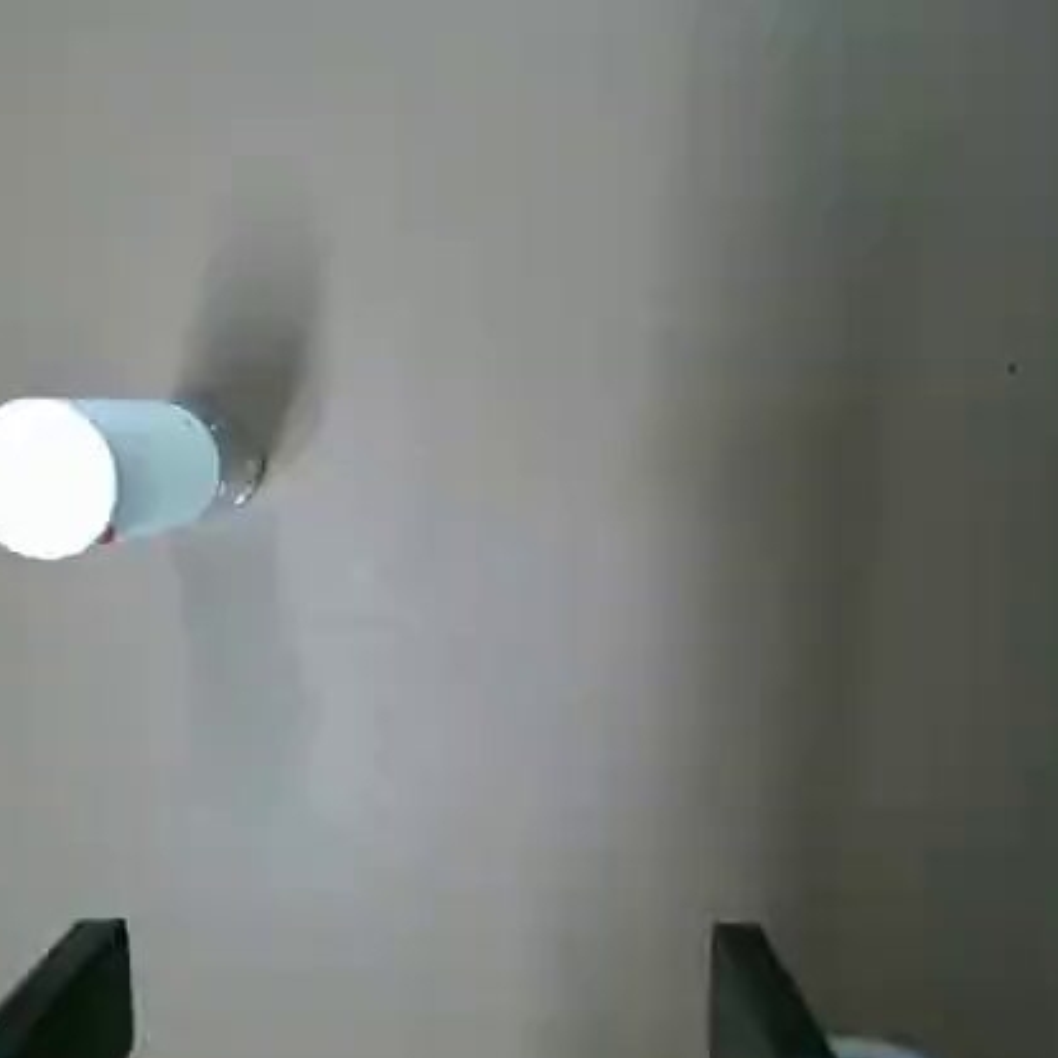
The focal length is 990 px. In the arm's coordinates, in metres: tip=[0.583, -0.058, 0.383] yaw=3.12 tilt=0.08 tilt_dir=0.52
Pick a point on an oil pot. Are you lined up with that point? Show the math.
Oil pot: at (87, 476)
Where the gripper would land: (523, 592)
Error right in the image ≈ -0.152 m
Error up in the image ≈ 0.068 m
Image right, in the arm's axes = (cos(yaw), sin(yaw)) = (cos(3.12), sin(3.12)) = (-1.000, 0.022)
Image up, in the arm's axes = (-sin(yaw), cos(yaw)) = (-0.022, -1.000)
Move = error right · image right + error up · image up = -0.152 · (-1.000, 0.022) + 0.068 · (-0.022, -1.000) = (0.151, -0.071) m
Goal = tip + move = (0.583, -0.058) + (0.151, -0.071) = (0.734, -0.129) m
Distance to move = √(0.151² + (-0.071)²) = 0.167 m
Lined up (within 0.02 m)? 0.167 ≥ 0.02, so no
